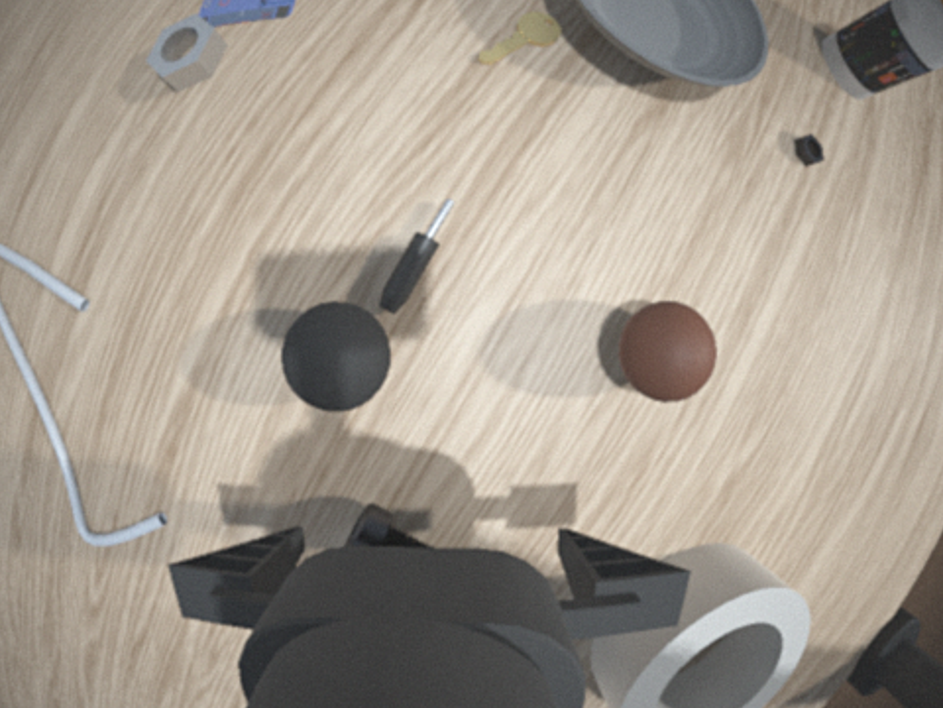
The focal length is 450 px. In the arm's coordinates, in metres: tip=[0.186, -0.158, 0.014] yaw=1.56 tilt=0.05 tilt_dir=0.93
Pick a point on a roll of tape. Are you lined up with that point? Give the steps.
Roll of tape: pixel (716, 677)
Where the gripper would land: (429, 512)
Gap right in the picture ≈ 0.163 m
Gap up in the picture ≈ -0.116 m
Picture right, in the arm's axes = (cos(yaw), sin(yaw)) = (cos(1.56), sin(1.56)) = (0.011, 1.000)
Picture up, in the arm's axes = (-sin(yaw), cos(yaw)) = (-1.000, 0.011)
Move = gap right · picture right + gap up · picture up = 0.163 · (0.011, 1.000) + (-0.116) · (-1.000, 0.011) = (0.118, 0.162) m
Goal = tip + move = (0.186, -0.158) + (0.118, 0.162) = (0.304, 0.004) m
Length of the move = √(0.118² + 0.162²) = 0.200 m
Lined up (within 0.02 m)? 0.200 ≥ 0.02, so no
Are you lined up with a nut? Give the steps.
Nut: pixel (179, 44)
Where the gripper would land: (429, 512)
Gap right in the picture ≈ -0.118 m
Gap up in the picture ≈ 0.226 m
Picture right, in the arm's axes = (cos(yaw), sin(yaw)) = (cos(1.56), sin(1.56)) = (0.011, 1.000)
Picture up, in the arm's axes = (-sin(yaw), cos(yaw)) = (-1.000, 0.011)
Move = gap right · picture right + gap up · picture up = -0.118 · (0.011, 1.000) + 0.226 · (-1.000, 0.011) = (-0.227, -0.116) m
Goal = tip + move = (0.186, -0.158) + (-0.227, -0.116) = (-0.041, -0.274) m
Length of the move = √((-0.227)² + (-0.116)²) = 0.255 m
Lined up (within 0.02 m)? 0.255 ≥ 0.02, so no
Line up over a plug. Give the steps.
Plug: pixel (413, 262)
Where the gripper would land: (429, 512)
Gap right in the picture ≈ -0.004 m
Gap up in the picture ≈ 0.103 m
Picture right, in the arm's axes = (cos(yaw), sin(yaw)) = (cos(1.56), sin(1.56)) = (0.011, 1.000)
Picture up, in the arm's axes = (-sin(yaw), cos(yaw)) = (-1.000, 0.011)
Move = gap right · picture right + gap up · picture up = -0.004 · (0.011, 1.000) + 0.103 · (-1.000, 0.011) = (-0.103, -0.003) m
Goal = tip + move = (0.186, -0.158) + (-0.103, -0.003) = (0.083, -0.161) m
Length of the move = √((-0.103)² + (-0.003)²) = 0.103 m
Lined up already (within 0.02 m)? 0.103 ≥ 0.02, so no
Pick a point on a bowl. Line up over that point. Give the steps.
Bowl: pixel (666, 2)
Where the gripper would land: (429, 512)
Gap right in the picture ≈ 0.121 m
Gap up in the picture ≈ 0.252 m
Picture right, in the arm's axes = (cos(yaw), sin(yaw)) = (cos(1.56), sin(1.56)) = (0.011, 1.000)
Picture up, in the arm's axes = (-sin(yaw), cos(yaw)) = (-1.000, 0.011)
Move = gap right · picture right + gap up · picture up = 0.121 · (0.011, 1.000) + 0.252 · (-1.000, 0.011) = (-0.251, 0.124) m
Goal = tip + move = (0.186, -0.158) + (-0.251, 0.124) = (-0.065, -0.034) m
Length of the move = √((-0.251)² + 0.124²) = 0.280 m
Lined up already (within 0.02 m)? 0.280 ≥ 0.02, so no
